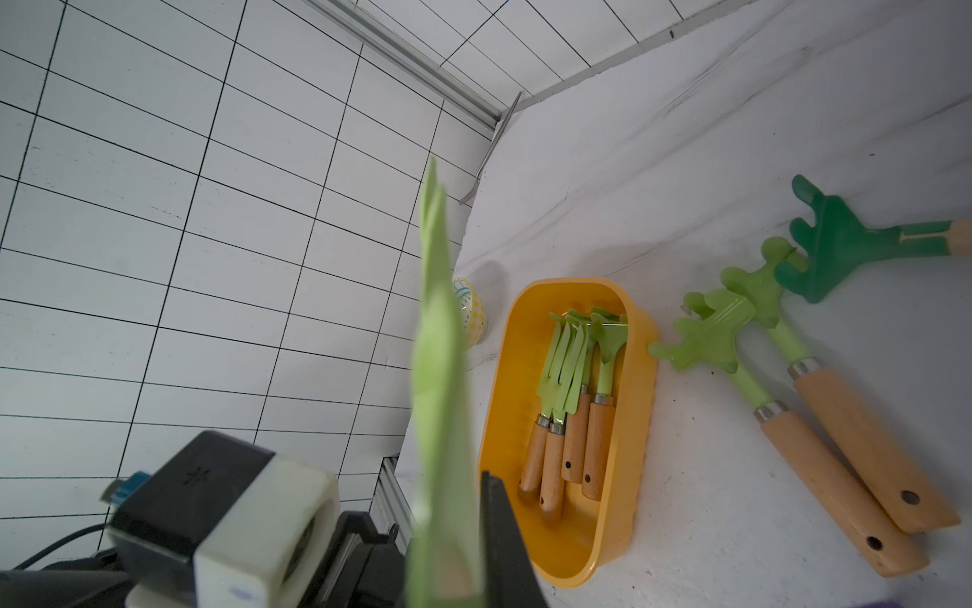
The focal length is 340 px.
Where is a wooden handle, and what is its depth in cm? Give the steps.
Position in the image: (858, 509)
Edges: (827, 510), (858, 482)
Apparent size = √((858 − 827)² + (510 − 482)²) = 42 px
True size ≈ 2.3 cm
Distance = focal length × true size ÷ apparent size = 340 × 2.3 ÷ 42 = 18.6 cm
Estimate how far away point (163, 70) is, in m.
0.470
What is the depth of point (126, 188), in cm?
46.6
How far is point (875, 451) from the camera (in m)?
0.189
